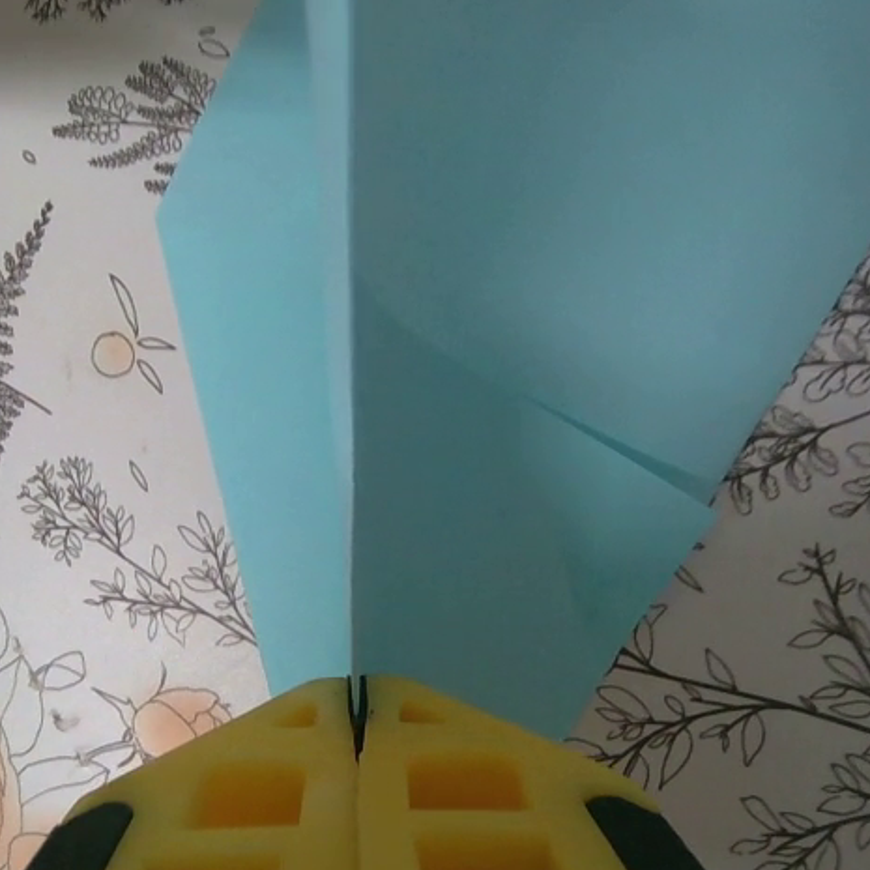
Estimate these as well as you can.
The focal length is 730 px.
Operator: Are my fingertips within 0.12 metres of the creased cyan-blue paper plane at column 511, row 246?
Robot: Yes.
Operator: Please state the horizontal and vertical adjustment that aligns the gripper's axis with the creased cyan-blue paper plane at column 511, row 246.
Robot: Right by 0.023 metres / up by 0.052 metres.
